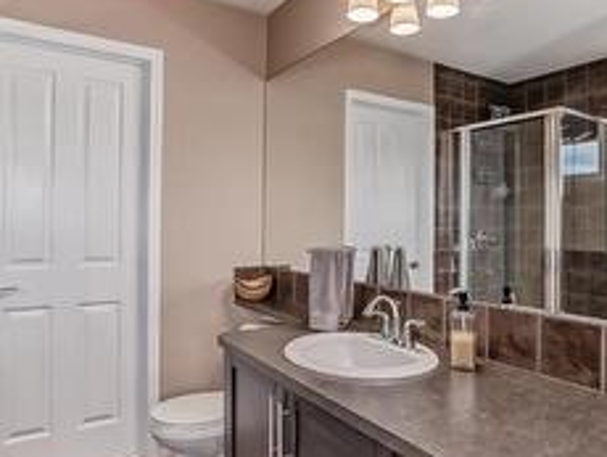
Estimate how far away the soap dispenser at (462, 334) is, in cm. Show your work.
Edges: (461, 287), (463, 371)
Real size: about 24.7 cm
Size in pixels = sqrt((463 - 461)^2 + (371 - 287)^2) = 84 px
Focal length: about 500 px
Distance from the camera = focal length * real size / size in pixels = 500 * 24.7 / 84 = 147.0 cm
